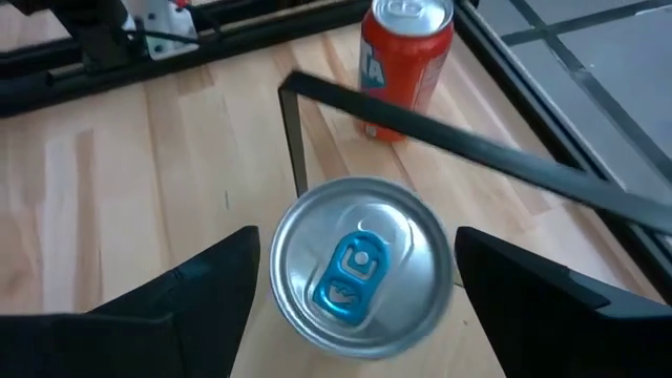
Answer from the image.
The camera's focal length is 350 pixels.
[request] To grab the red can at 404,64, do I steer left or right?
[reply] right
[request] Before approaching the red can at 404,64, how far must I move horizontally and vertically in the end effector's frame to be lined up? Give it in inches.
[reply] 2 right; 2 up
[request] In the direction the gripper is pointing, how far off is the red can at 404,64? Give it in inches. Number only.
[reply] 6
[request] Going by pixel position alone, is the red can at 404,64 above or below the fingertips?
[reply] above
